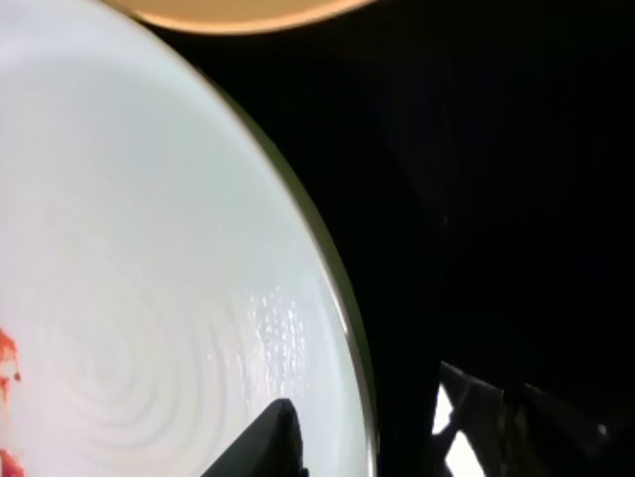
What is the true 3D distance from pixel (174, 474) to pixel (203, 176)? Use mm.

about 83 millimetres

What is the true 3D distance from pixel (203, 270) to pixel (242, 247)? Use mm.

about 14 millimetres

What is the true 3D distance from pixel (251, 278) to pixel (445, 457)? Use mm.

about 57 millimetres

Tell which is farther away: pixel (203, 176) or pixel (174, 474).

pixel (174, 474)

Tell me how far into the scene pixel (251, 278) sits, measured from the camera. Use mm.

about 125 millimetres

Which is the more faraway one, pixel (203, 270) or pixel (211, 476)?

pixel (203, 270)

